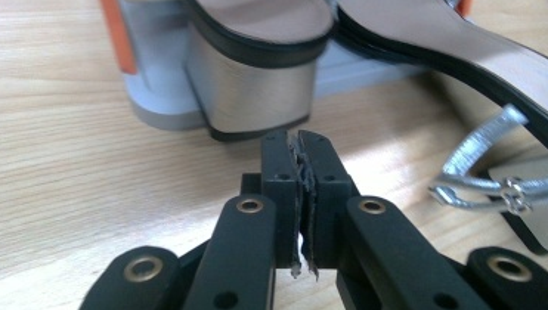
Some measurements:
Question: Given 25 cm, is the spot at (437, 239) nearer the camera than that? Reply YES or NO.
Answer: YES

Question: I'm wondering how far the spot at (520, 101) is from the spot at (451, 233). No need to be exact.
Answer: The distance is about 7 cm.

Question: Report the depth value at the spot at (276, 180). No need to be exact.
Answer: That's 8 cm.

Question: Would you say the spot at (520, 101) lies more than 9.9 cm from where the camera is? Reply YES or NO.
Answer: YES

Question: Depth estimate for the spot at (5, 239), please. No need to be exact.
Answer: Depth: 12 cm.

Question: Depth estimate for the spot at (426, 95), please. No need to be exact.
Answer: 20 cm from the camera.

